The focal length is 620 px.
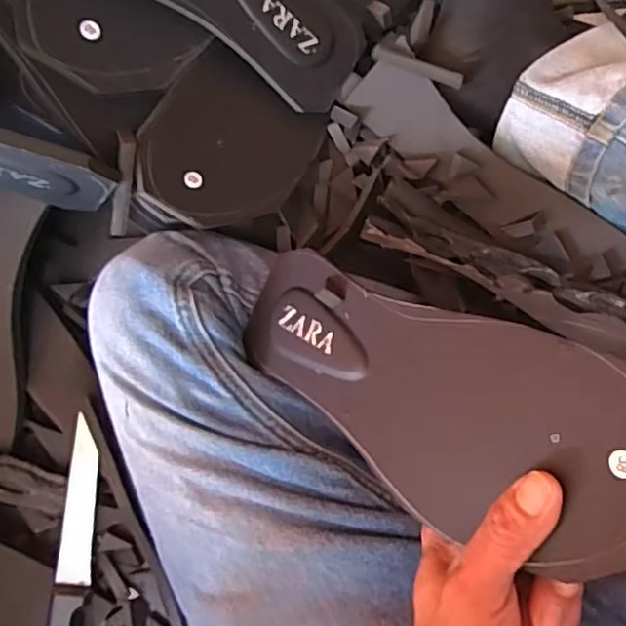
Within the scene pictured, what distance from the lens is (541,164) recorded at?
0.400 m

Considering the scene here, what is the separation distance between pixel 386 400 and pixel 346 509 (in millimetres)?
89

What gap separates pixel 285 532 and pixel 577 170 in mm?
289

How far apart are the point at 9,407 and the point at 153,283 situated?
0.210 meters

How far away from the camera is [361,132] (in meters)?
0.437

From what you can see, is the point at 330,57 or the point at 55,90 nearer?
the point at 55,90

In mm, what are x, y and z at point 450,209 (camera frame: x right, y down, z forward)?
(101, -76, 434)

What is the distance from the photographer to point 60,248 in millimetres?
509

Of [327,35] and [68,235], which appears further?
[68,235]

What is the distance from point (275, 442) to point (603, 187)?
26.4 cm

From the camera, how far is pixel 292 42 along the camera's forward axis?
39.9 centimetres

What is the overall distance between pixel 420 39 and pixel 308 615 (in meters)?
0.384

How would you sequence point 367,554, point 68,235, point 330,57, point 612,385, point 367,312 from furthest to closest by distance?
point 68,235, point 330,57, point 367,554, point 367,312, point 612,385

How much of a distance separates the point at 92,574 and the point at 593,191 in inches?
18.38

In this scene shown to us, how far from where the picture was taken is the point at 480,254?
0.424 m

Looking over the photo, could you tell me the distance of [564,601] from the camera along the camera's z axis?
0.267 m

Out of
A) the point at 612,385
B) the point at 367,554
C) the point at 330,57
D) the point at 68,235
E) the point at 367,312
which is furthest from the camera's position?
the point at 68,235

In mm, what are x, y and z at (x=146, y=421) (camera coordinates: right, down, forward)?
(-95, 61, 386)

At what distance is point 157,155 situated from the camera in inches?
15.13

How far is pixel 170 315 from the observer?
372 millimetres

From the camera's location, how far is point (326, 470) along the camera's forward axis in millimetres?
375

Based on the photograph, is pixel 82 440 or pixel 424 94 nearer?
pixel 424 94

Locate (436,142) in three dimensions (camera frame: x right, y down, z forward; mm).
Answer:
(87, -120, 415)
